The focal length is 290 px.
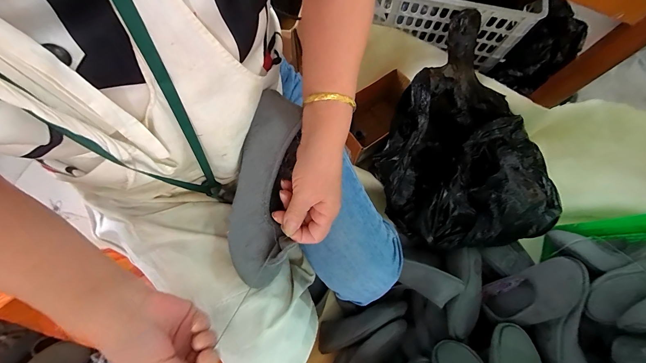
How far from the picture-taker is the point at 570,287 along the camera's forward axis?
54.2 cm

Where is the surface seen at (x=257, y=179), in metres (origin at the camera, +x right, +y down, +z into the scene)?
(-0.077, -0.003, 0.340)

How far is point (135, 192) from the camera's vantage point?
1.132 ft

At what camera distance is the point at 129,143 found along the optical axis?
23.9 centimetres

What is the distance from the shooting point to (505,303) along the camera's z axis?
67.8cm

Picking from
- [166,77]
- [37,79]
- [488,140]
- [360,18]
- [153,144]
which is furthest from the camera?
[488,140]

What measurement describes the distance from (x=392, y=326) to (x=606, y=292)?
429mm

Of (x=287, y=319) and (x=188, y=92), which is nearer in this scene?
(x=188, y=92)

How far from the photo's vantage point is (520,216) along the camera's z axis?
0.604 m

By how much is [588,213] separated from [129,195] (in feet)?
3.225

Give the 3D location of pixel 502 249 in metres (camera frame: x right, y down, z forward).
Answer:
(0.408, 0.156, 0.658)

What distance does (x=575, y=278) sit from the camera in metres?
0.540

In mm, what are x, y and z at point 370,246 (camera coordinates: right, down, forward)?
(61, 84, 372)

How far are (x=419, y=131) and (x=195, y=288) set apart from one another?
0.422 metres

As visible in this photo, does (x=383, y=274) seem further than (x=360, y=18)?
Yes

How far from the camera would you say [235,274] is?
1.219 ft

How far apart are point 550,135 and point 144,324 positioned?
105.5 cm

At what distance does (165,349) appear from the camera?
276 mm

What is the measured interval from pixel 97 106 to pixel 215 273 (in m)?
0.242

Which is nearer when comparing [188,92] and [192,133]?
[188,92]

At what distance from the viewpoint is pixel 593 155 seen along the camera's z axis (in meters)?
0.850

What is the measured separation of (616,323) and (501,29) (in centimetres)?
70.6

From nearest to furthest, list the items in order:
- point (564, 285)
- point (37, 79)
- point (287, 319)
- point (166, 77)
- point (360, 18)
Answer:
1. point (37, 79)
2. point (166, 77)
3. point (360, 18)
4. point (287, 319)
5. point (564, 285)
